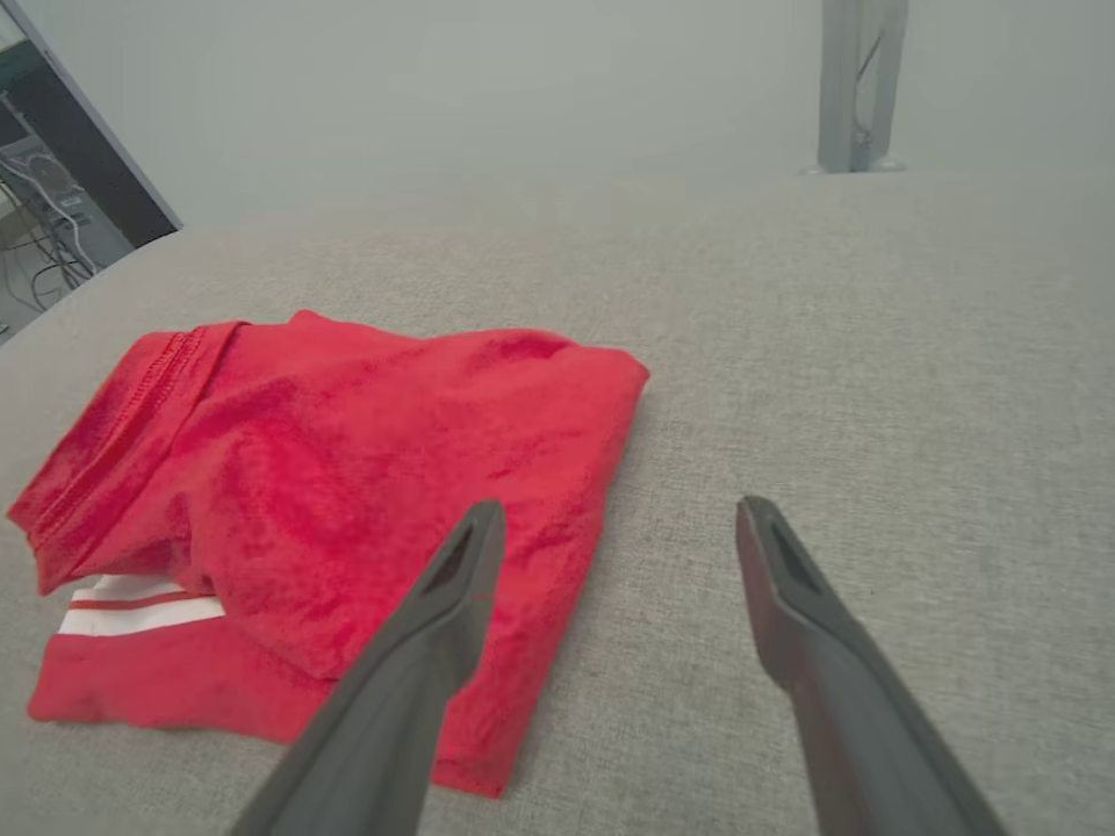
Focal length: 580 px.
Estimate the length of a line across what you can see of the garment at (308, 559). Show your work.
True size ≈ 15.9 cm
Opposite edges: (278, 741), (349, 323)
Size in the image = √((349 - 278)² + (741 - 323)²) = 424 px
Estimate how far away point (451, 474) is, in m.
0.18
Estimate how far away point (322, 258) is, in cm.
40.0
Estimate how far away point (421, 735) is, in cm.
7.1
